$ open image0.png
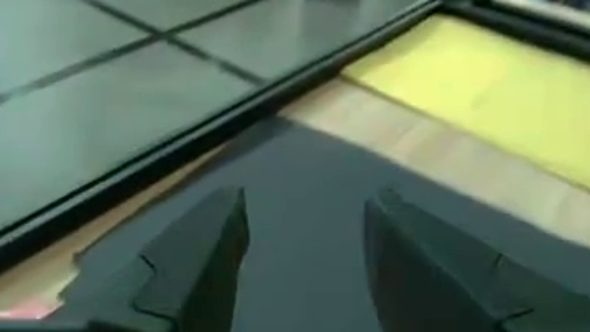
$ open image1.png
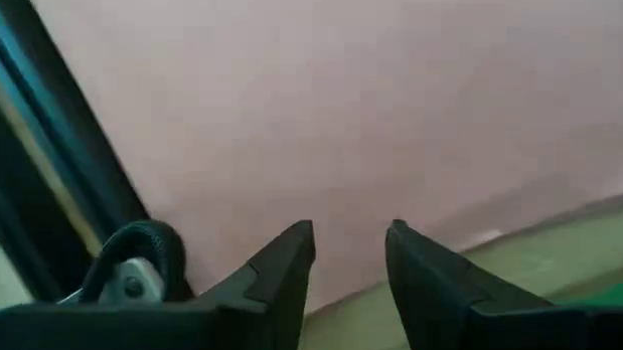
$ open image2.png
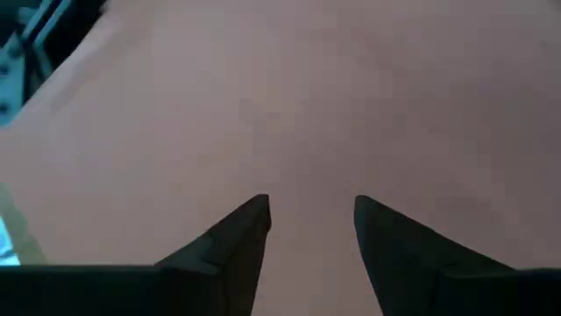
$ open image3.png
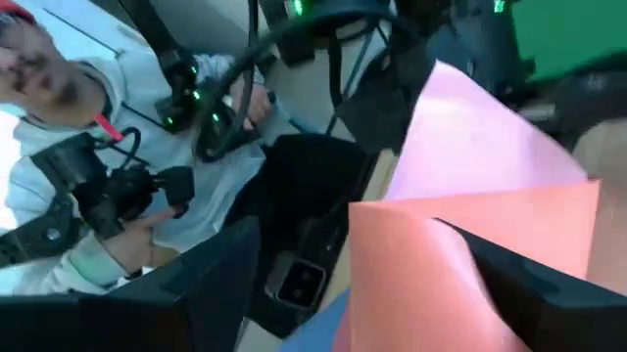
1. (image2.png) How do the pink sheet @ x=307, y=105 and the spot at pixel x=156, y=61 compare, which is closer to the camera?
the pink sheet @ x=307, y=105
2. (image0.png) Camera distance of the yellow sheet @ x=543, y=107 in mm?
about 537 millimeters
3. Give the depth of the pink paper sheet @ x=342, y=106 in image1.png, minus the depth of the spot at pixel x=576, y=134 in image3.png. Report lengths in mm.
-33 millimeters
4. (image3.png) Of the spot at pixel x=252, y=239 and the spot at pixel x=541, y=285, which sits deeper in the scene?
the spot at pixel x=252, y=239
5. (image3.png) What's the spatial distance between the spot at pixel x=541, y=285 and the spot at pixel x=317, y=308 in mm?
about 276 millimeters
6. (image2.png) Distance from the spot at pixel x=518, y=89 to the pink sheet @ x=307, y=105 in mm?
about 85 millimeters
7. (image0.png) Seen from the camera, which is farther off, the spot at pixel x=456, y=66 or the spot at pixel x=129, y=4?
the spot at pixel x=129, y=4
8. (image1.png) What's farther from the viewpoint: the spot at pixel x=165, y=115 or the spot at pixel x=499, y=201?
the spot at pixel x=165, y=115
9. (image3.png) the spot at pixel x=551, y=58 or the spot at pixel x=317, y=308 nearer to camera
the spot at pixel x=551, y=58
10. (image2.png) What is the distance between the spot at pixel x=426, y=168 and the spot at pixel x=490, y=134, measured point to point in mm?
about 27 millimeters
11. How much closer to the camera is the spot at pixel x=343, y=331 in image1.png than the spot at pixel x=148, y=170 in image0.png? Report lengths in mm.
256 millimeters
